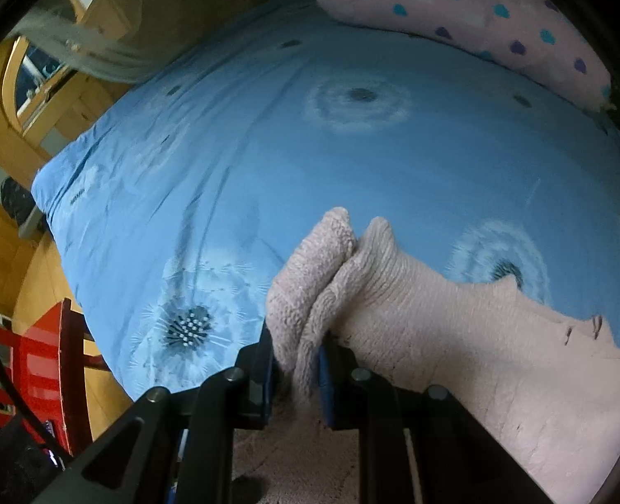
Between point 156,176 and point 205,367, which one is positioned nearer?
point 205,367

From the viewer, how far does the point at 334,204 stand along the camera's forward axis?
25.8 centimetres

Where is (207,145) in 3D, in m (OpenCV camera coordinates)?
(-0.160, -0.172, 0.354)

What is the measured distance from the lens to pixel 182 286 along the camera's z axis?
24.5cm

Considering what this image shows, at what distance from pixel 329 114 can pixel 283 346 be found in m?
0.339

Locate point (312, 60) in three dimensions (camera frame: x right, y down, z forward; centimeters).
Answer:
(1.2, -41.6, 43.8)

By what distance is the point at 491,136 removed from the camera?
0.269 meters

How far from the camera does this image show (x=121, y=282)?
265mm

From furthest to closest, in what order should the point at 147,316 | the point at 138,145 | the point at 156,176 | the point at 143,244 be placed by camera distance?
the point at 138,145, the point at 156,176, the point at 143,244, the point at 147,316

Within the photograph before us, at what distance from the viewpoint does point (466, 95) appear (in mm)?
319

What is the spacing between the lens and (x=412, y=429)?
0.061 m

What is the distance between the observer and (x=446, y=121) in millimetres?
292

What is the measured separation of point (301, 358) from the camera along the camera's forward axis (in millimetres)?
95

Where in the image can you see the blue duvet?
[261,143]

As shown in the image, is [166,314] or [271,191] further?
[271,191]

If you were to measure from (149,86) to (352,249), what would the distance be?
0.904m

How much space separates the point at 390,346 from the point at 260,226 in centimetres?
18.3

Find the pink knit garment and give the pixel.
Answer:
[447, 332]

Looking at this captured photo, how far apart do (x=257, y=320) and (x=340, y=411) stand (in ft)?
0.526
